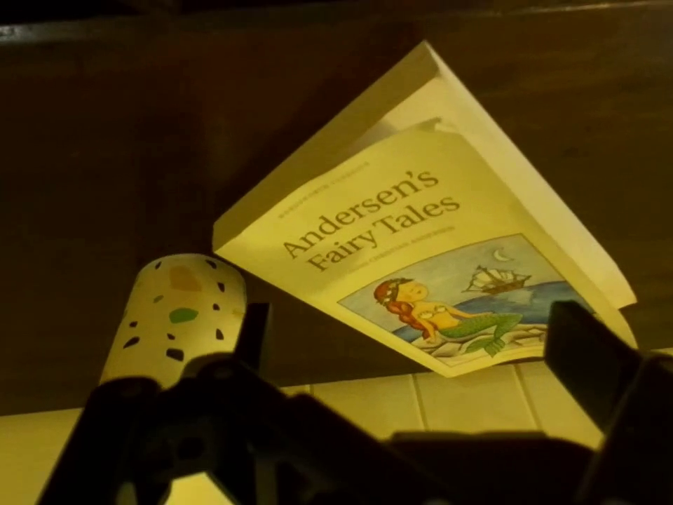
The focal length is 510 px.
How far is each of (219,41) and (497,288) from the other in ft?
0.577

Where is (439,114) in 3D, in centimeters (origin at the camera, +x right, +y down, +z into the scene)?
(3.7, -4.9, 18.4)

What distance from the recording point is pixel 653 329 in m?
0.389

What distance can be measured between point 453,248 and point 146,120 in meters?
0.144

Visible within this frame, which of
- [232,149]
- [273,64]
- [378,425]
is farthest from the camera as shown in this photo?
[378,425]

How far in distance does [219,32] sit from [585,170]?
18.2cm

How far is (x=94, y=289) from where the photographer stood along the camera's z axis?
0.276 m

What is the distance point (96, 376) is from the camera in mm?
345

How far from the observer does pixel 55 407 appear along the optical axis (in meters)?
0.373

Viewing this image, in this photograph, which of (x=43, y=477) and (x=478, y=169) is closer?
(x=478, y=169)

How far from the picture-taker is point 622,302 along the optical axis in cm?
31.2

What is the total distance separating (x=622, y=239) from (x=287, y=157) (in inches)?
7.92

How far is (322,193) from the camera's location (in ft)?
0.693

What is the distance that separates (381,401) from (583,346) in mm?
264

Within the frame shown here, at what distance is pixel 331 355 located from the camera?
0.361 m

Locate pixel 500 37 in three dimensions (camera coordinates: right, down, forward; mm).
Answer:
(62, -81, 197)

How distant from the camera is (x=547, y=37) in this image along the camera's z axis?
0.199 m

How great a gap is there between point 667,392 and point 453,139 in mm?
110

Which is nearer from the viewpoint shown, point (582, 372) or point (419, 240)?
point (582, 372)

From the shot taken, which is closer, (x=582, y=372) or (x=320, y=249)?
(x=582, y=372)

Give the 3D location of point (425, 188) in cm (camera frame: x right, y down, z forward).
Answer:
(3.6, -2.6, 20.9)

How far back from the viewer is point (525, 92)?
216mm

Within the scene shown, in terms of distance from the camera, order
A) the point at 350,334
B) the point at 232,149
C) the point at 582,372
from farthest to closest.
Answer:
the point at 350,334, the point at 232,149, the point at 582,372
